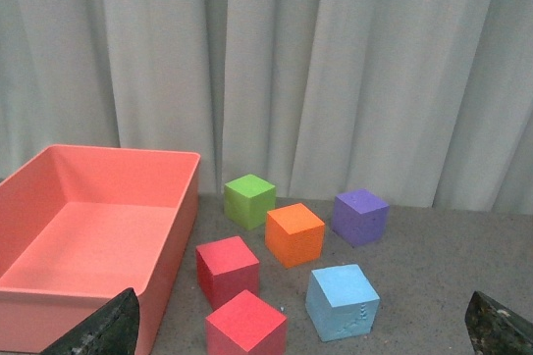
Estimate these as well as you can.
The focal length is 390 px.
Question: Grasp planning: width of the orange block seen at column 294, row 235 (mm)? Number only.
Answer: 94

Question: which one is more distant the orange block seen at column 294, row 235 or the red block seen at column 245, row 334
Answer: orange block

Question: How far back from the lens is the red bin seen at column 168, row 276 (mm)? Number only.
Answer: 467

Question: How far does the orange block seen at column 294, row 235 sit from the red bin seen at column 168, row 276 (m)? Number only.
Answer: 0.173

